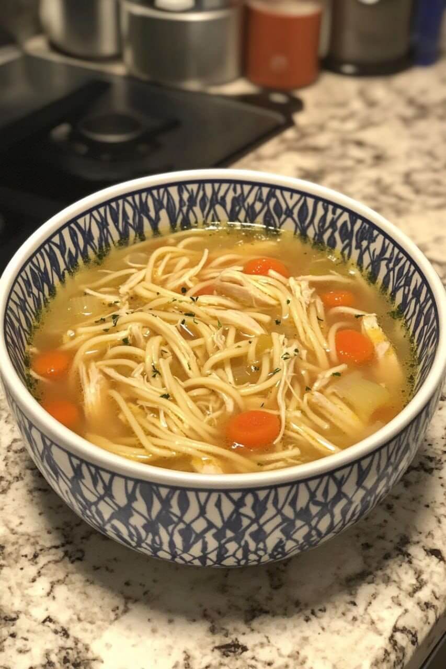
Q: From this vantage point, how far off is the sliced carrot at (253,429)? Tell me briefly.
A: Its depth is about 43.2 cm.
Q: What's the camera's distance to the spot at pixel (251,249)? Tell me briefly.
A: 52.5 cm.
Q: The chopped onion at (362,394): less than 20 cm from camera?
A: No
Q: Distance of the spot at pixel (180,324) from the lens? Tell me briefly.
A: It's roughly 48.0 cm from the lens.
